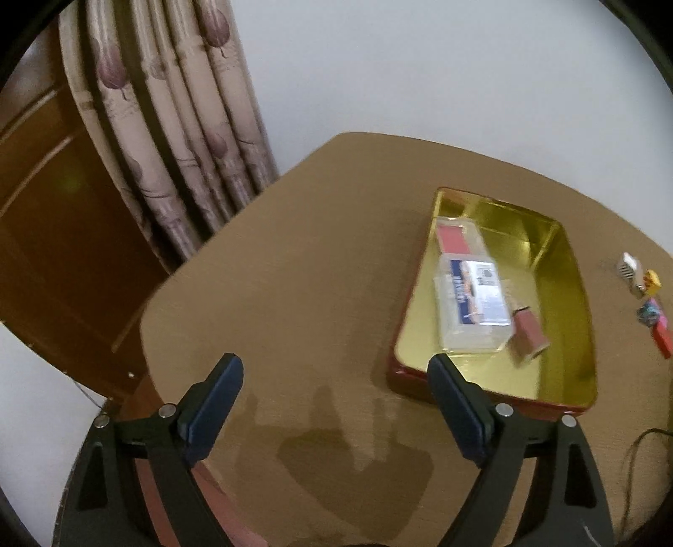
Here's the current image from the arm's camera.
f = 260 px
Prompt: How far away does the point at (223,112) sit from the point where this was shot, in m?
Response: 0.575 m.

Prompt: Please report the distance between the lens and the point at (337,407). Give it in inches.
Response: 8.0 in.

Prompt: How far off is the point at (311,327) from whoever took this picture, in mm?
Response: 255 mm.

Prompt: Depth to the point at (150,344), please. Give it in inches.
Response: 10.5 in.

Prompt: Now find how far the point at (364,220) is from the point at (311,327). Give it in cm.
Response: 17.4 cm.

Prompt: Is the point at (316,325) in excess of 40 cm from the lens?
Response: No.

